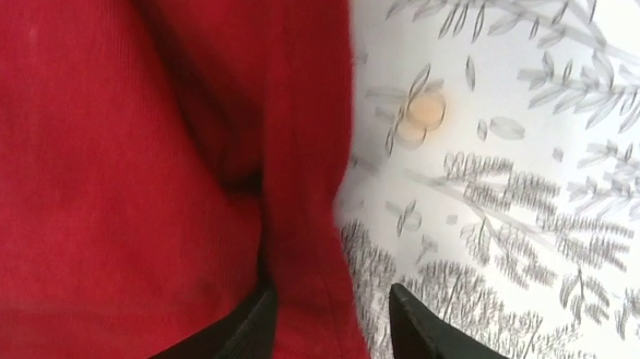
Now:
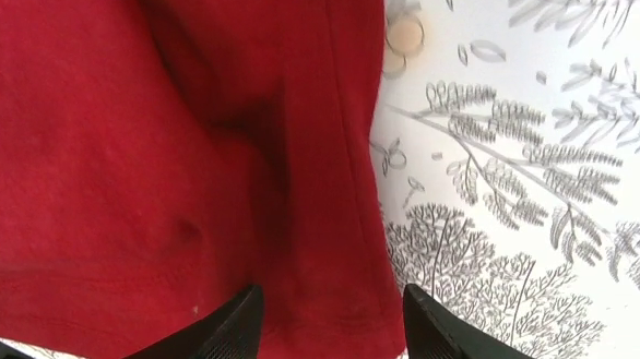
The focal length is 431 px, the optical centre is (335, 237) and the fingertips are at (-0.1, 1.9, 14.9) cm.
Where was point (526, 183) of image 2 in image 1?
[538, 248]
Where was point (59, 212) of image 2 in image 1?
[76, 260]
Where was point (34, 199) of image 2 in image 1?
[51, 247]
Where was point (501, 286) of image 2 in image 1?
[509, 338]
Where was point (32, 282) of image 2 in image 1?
[40, 316]
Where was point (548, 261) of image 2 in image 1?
[556, 319]
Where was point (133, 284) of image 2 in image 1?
[144, 326]
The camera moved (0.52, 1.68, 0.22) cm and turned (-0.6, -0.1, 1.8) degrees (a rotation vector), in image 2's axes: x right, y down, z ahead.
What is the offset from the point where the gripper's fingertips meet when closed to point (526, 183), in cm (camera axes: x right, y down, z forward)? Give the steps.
In image 1: (538, 248)
Lens distortion: small
Without the rotation = (538, 248) rotated by (0.6, 0.1, -1.8) degrees = (539, 237)
Disparity in y = 237 - 183 = 54 px
Pixels from centre = 237 - 237 = 0 px
Depth = (focal length × move down - pixels from centre × move ahead) / disparity = (431 × 1.68 - 0 × 0.22) / 54 = (724.08 - 0) / 54 = 724.08 / 54 = 13.4 cm
Right of the camera = (x - centre x) × depth / focal length = (526 - 335) × 13.4 / 431 = 5.9 cm
Down from the camera = (y - centre y) × depth / focal length = (183 - 237) × 13.4 / 431 = -1.7 cm
From the fingertips = (right, down, depth) - fingertips = (5.9, -1.7, 13.4) - (-0.1, 1.9, 14.9) = (6.0, -3.6, -1.5) cm
Between the fingers? no
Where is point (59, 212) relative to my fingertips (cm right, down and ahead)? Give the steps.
In image 1: (76, 260)
Lens distortion: small
Without the rotation = (76, 260) rotated by (0.6, 0.1, -1.8) degrees = (78, 264)
Disparity in y = 264 - 212 = 52 px
Pixels from centre = 264 - 237 = 27 px
Depth = (focal length × move down - pixels from centre × move ahead) / disparity = (431 × 1.68 - 27 × 0.22) / 52 = (724.08 - 5.94) / 52 = 718.14 / 52 = 13.8 cm
Right of the camera ≈ -9.0 cm
Down from the camera ≈ -0.8 cm
From the fingertips = (right, down, depth) - fingertips = (-9.0, -0.8, 13.8) - (-0.1, 1.9, 14.9) = (-8.9, -2.7, -1.1) cm
Between the fingers? no
